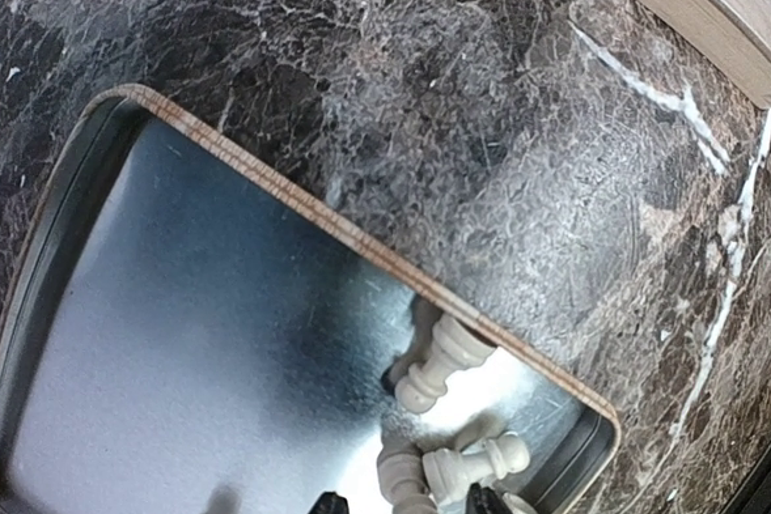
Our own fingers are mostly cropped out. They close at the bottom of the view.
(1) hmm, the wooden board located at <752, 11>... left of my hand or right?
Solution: right
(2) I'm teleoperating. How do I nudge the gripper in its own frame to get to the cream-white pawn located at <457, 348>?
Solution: right by 0.011 m, up by 0.031 m and forward by 0.021 m
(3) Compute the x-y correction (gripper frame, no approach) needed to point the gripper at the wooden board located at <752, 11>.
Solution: right by 0.103 m and up by 0.122 m
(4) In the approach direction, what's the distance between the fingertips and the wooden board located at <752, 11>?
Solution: ~0.051 m
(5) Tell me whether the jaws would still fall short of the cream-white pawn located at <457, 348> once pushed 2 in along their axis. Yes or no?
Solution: no
